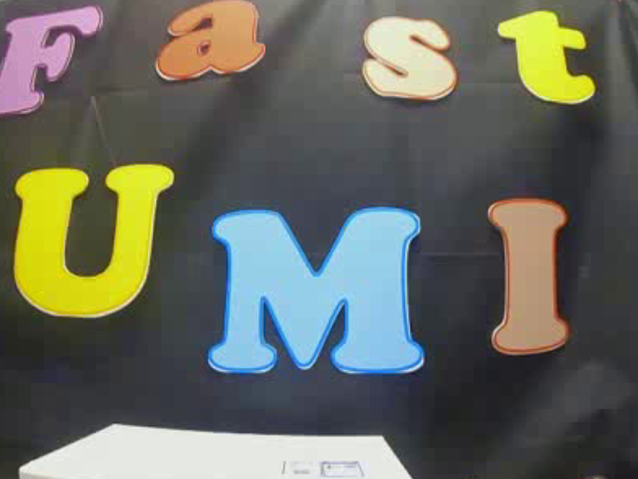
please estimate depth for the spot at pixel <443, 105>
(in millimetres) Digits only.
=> 951
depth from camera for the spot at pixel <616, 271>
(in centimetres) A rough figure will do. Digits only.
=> 83
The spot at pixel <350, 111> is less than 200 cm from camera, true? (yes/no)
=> yes
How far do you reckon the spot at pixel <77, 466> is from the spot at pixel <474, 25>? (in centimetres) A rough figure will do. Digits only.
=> 111
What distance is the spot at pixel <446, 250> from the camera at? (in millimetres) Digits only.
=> 867
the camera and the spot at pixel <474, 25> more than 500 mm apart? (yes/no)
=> yes
